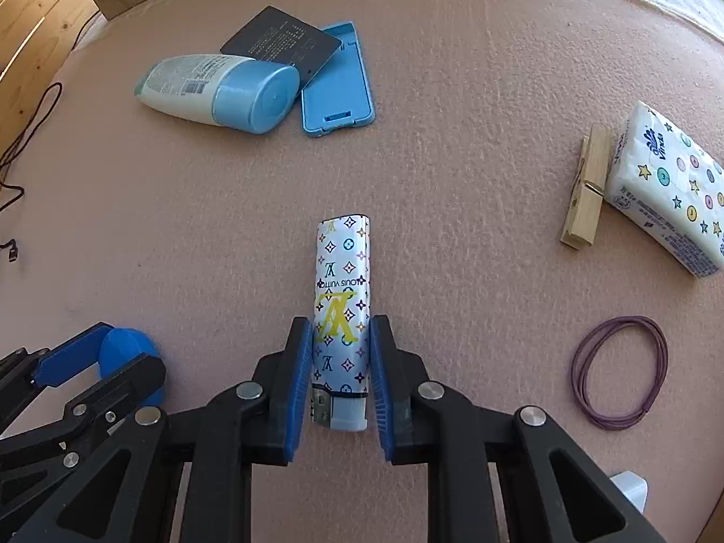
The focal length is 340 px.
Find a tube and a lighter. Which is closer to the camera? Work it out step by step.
Tube: pixel (212, 92), depth ≈ 15.2 cm
Lighter: pixel (342, 314), depth ≈ 11.4 cm
Depths: 11.4 < 15.2
Answer: lighter
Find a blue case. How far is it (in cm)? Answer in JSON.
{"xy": [337, 80], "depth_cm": 16.2}
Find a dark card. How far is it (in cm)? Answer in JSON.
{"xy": [280, 44], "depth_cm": 17.8}
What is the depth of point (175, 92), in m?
0.17
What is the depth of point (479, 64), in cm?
15.0
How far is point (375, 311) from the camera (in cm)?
12.9
